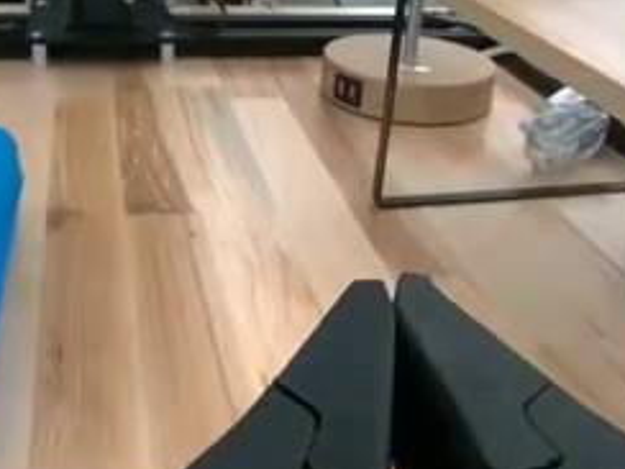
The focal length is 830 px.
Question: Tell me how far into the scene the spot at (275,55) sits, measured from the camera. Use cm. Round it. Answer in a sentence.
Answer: The z-distance from the camera to the spot at (275,55) is 76 cm.

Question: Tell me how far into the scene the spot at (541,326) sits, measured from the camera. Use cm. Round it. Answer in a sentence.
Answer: The z-distance from the camera to the spot at (541,326) is 41 cm.

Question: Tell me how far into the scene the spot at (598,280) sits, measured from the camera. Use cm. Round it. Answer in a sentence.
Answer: The z-distance from the camera to the spot at (598,280) is 45 cm.

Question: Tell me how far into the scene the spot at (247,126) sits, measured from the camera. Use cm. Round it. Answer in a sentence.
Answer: The z-distance from the camera to the spot at (247,126) is 60 cm.

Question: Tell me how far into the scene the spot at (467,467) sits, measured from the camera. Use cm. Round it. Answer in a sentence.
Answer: The z-distance from the camera to the spot at (467,467) is 7 cm.

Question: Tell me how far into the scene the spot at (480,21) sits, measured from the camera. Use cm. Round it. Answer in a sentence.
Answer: The z-distance from the camera to the spot at (480,21) is 37 cm.

